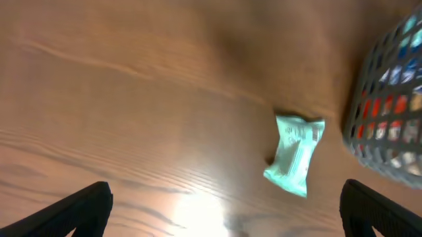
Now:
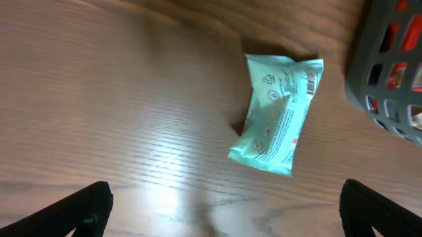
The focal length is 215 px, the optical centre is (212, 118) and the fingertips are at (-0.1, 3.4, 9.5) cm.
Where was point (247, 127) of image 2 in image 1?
[275, 160]
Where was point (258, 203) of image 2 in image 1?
[283, 220]
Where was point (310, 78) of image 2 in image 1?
[314, 131]
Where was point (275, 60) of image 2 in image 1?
[293, 120]
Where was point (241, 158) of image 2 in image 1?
[270, 178]
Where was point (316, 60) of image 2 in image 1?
[320, 122]
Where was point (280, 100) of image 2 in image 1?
[295, 143]
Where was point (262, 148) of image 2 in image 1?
[284, 172]
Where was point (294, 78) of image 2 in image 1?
[304, 130]
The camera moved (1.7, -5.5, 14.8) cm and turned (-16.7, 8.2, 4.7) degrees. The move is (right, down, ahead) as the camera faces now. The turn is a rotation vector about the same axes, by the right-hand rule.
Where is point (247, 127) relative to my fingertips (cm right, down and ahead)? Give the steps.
Same point in image 1: (275, 160)
Lens distortion: small
With the camera's turn undone = (275, 160) rotated by (16.7, -8.2, -4.7) degrees = (243, 93)
Disparity in y = 93 - 127 = -34 px
Pixels from centre = 93 - 118 = -25 px
Depth = (focal length * move down - pixels from centre * move ahead) / disparity = (215 * (-5.5) - (-25) * 14.8) / (-34) = (-1182.5 - (-370)) / (-34) = -812.5 / (-34) = 23.9 cm
Right of the camera = (x - centre x) * depth / focal length = (247 - 212) * 23.9 / 215 = 3.9 cm
Down from the camera = (y - centre y) * depth / focal length = (127 - 118) * 23.9 / 215 = 1.0 cm
Offset = (right, down, depth) - fingertips = (3.9, 1.0, 23.9) - (-0.1, 3.4, 9.5) = (4.0, -2.4, 14.4) cm
If I closed now, would that point be between the fingertips? no
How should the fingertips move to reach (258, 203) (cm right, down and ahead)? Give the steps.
Same point in image 1: (283, 220)
Lens distortion: small
With the camera's turn undone = (283, 220) rotated by (16.7, -8.2, -4.7) degrees = (250, 145)
Disparity in y = 145 - 203 = -58 px
Pixels from centre = 145 - 118 = 27 px
Depth = (focal length * move down - pixels from centre * move ahead) / disparity = (215 * (-5.5) - 27 * 14.8) / (-58) = (-1182.5 - 399.6) / (-58) = -1582.1 / (-58) = 27.3 cm
Right of the camera = (x - centre x) * depth / focal length = (258 - 212) * 27.3 / 215 = 5.8 cm
Down from the camera = (y - centre y) * depth / focal length = (203 - 118) * 27.3 / 215 = 10.8 cm
Offset = (right, down, depth) - fingertips = (5.8, 10.8, 27.3) - (-0.1, 3.4, 9.5) = (5.9, 7.4, 17.8) cm
If I closed now, would that point be between the fingertips? no
